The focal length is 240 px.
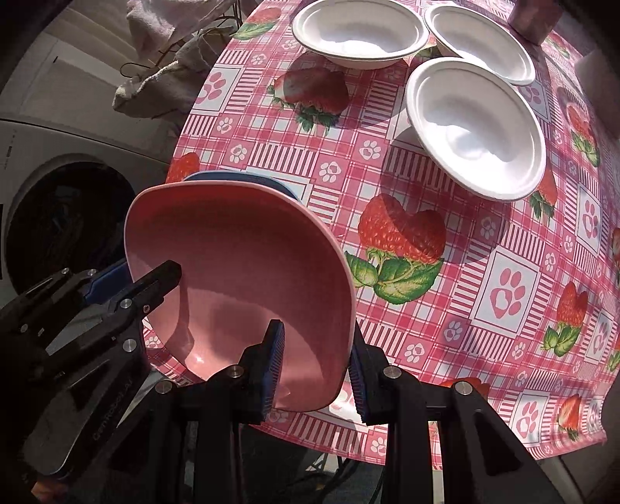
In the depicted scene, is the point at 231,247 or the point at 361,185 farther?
the point at 361,185

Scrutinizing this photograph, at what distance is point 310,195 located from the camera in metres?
0.211

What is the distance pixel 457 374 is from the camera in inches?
7.55

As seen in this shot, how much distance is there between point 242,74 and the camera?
0.210 meters

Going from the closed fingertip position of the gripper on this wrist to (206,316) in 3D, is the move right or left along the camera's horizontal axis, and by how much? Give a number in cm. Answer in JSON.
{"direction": "left", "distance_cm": 6.8}

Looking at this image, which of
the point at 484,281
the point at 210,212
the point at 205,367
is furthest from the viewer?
the point at 484,281

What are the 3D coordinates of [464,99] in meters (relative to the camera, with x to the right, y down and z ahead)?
(0.152, -0.161, 0.157)

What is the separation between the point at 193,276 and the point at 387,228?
15.8 cm

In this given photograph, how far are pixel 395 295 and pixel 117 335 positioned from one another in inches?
8.04

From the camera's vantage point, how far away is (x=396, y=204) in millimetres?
196

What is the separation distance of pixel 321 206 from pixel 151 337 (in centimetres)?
23.4

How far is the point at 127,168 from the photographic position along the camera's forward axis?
60.5cm

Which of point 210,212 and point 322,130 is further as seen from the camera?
point 322,130

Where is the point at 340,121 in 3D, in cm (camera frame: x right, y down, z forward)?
(2.8, -13.4, 20.0)

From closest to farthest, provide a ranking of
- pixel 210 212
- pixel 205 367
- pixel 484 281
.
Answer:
pixel 210 212, pixel 205 367, pixel 484 281

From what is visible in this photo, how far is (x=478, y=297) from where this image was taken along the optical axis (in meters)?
0.185

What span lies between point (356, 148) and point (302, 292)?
0.151 meters

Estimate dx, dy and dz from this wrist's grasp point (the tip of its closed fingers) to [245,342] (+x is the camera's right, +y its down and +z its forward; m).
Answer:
(-0.042, 0.013, 0.007)

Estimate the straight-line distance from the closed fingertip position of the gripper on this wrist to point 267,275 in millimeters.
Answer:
38

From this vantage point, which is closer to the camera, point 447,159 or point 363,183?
point 447,159

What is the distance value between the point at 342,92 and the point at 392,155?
0.281 feet

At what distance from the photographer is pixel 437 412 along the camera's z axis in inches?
2.36

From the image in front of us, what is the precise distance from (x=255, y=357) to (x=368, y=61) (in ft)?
0.763

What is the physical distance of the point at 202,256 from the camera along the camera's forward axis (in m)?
0.127

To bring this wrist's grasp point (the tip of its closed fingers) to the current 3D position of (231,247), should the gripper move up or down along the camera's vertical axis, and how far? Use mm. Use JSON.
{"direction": "up", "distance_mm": 44}

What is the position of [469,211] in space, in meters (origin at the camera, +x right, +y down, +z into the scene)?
(0.147, -0.046, 0.182)

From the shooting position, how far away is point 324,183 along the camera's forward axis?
207mm
